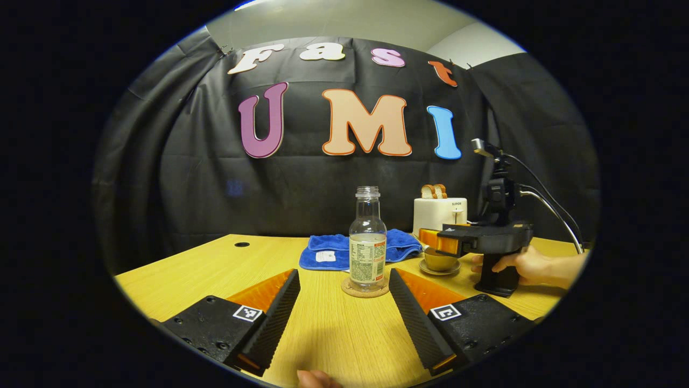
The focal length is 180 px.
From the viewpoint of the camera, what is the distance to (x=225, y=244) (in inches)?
17.07

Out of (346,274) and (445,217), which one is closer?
(346,274)

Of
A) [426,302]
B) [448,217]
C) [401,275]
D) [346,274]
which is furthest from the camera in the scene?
[448,217]

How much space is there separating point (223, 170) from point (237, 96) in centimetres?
35.1

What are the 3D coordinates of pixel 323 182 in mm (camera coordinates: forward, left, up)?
(565, 70, 52)

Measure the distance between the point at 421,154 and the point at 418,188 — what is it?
146mm

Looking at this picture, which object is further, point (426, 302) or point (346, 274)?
point (346, 274)

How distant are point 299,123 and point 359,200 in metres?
0.437

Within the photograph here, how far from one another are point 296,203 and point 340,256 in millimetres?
271

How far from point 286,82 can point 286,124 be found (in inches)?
8.76

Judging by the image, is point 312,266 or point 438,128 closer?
point 312,266

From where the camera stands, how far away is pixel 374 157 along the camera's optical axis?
22.39 inches

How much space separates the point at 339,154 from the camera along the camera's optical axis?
21.62 inches

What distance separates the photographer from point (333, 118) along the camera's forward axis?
530mm

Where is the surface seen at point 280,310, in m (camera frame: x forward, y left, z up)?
(0.081, 0.041, -0.083)

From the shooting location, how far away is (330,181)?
566mm

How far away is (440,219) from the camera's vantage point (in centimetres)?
40.2

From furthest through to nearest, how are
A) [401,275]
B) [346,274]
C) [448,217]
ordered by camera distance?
[448,217], [346,274], [401,275]

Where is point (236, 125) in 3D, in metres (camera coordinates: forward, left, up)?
(0.503, 0.407, 0.301)

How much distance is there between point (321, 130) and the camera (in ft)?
1.754

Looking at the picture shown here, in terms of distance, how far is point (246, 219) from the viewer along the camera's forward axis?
57.2cm

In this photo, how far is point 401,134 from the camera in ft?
1.832

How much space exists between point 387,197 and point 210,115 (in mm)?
813
